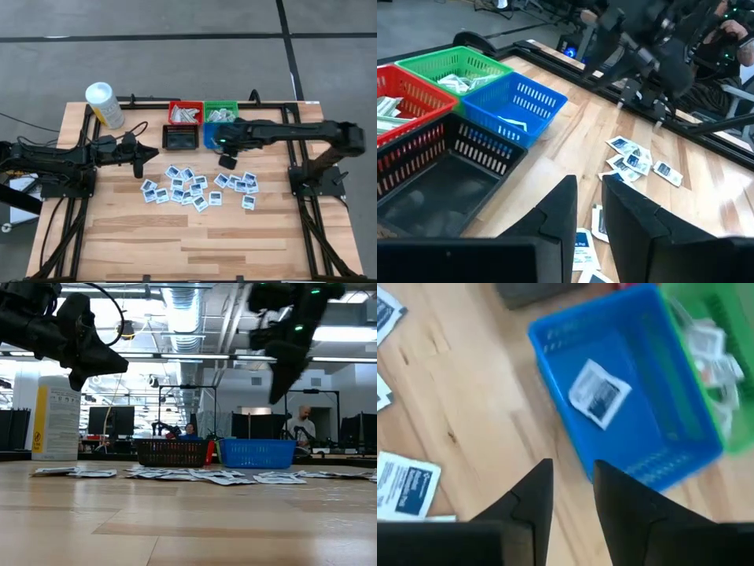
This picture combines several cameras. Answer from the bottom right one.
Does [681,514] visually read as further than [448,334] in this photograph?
No

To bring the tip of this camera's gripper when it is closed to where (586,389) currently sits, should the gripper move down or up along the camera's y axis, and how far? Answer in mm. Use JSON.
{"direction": "up", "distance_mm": 51}

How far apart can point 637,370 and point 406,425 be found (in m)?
0.215

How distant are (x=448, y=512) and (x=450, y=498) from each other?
0.041 ft

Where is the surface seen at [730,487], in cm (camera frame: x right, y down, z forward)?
(18.0, 6.8, 28.9)

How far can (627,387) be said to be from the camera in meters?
0.250

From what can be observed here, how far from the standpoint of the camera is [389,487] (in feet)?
0.635

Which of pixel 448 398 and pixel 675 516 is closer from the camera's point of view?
pixel 675 516

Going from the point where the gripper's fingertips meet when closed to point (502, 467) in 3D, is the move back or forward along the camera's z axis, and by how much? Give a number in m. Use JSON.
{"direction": "forward", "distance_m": 0.111}

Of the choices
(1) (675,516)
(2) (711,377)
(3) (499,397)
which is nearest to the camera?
(1) (675,516)

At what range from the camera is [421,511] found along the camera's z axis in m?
0.200

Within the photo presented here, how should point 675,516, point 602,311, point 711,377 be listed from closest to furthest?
point 675,516, point 602,311, point 711,377

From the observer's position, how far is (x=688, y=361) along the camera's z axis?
0.211 metres

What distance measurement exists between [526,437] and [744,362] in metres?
0.236

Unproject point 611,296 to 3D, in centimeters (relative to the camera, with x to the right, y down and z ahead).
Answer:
(3.4, -9.6, 19.4)

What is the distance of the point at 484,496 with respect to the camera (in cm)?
21.5

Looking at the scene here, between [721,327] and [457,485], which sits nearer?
[457,485]

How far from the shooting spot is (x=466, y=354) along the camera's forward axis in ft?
0.708

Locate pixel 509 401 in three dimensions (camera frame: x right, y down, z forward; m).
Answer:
(-0.050, -0.021, 0.225)

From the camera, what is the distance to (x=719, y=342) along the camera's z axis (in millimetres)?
261

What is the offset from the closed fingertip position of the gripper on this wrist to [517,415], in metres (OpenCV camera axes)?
(-0.046, -0.027, 0.117)

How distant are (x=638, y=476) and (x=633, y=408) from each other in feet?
0.225

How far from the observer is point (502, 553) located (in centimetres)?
3.5

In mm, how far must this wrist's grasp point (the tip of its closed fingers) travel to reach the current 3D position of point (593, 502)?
147

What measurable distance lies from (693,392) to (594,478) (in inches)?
6.09

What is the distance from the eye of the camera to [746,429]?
0.796ft

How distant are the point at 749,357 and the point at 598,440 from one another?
0.177 metres
